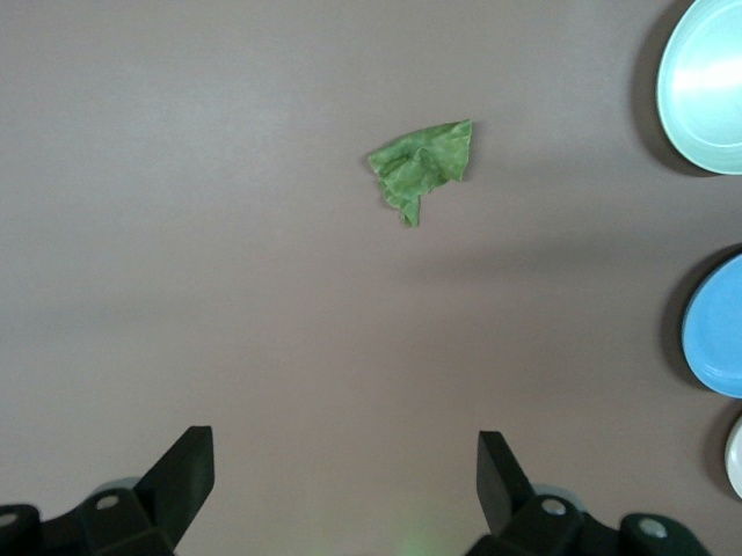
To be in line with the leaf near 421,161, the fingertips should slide 6.0 centimetres to the right.
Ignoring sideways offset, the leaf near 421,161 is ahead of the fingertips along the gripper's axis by 33.1 centimetres.
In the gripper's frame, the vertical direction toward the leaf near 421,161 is up.
